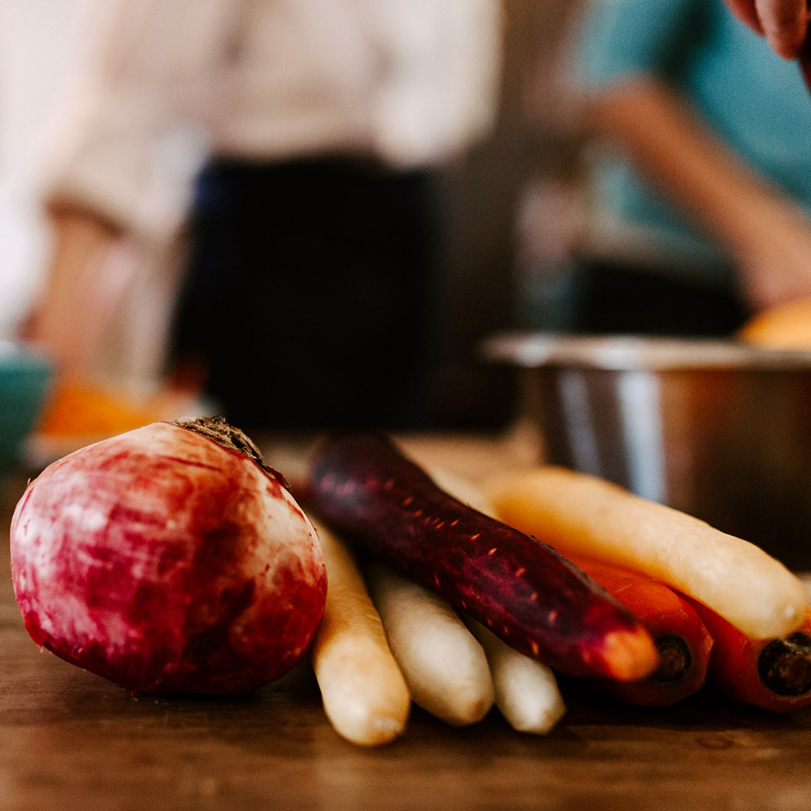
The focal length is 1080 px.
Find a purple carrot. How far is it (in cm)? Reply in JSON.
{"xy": [476, 561], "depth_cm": 38.1}
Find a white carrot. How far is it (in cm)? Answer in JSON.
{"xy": [355, 656], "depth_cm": 36.4}
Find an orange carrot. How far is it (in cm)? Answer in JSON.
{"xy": [664, 631], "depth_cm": 37.1}
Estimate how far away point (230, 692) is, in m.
0.377
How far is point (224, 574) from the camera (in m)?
0.353
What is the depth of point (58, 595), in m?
0.358
